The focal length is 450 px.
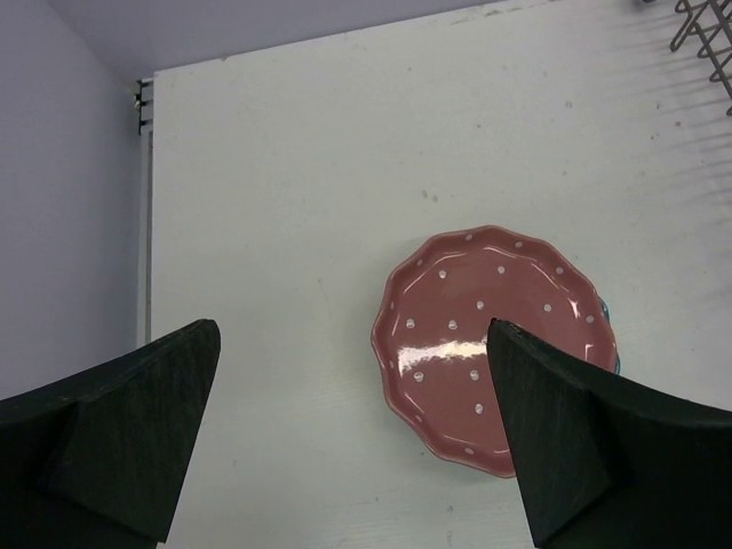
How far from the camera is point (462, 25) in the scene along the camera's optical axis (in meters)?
0.509

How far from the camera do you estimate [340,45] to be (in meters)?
0.521

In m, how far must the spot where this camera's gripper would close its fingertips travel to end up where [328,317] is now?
0.279

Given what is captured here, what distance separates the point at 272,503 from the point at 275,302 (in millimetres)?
180

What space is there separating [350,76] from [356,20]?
71 millimetres

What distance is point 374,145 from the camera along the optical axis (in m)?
0.476

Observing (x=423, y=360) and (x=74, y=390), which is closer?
(x=74, y=390)

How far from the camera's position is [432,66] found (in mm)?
497

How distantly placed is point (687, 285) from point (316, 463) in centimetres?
36.7

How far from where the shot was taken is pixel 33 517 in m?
0.070

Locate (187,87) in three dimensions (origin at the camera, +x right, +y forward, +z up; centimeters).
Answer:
(-21.8, 53.0, 23.0)

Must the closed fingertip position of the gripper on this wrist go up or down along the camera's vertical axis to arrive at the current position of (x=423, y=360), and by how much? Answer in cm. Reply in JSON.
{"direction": "down", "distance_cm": 4.6}

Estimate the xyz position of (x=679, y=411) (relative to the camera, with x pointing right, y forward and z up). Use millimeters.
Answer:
(50, 71, -21)

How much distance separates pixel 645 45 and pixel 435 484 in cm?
49.8

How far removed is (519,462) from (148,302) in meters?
0.432

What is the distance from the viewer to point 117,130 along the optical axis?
52.0cm

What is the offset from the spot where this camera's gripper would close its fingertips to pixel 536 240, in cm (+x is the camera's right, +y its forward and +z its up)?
(14.6, 22.2, 4.9)

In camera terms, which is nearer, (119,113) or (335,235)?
(335,235)

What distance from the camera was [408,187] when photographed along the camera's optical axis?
0.457 m

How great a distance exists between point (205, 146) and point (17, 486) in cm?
49.1

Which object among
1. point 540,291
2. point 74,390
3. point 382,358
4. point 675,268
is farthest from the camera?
point 675,268

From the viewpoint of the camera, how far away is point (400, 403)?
0.326 m

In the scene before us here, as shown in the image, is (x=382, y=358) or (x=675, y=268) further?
(x=675, y=268)

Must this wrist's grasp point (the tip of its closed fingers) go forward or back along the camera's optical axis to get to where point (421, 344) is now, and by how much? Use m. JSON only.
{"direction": "forward", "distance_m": 0.200}

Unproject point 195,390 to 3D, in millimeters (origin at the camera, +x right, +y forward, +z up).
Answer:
(-51, 130, -32)

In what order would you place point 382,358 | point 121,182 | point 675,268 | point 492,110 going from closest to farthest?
point 382,358, point 675,268, point 492,110, point 121,182

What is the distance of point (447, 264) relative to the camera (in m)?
0.371
